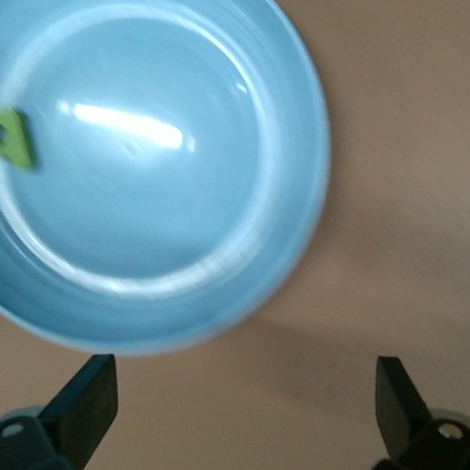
Query: Figure out the distance from the fingertips to the blue plate near (132, 198). (Unit: inches) Number only.
Result: 4.5
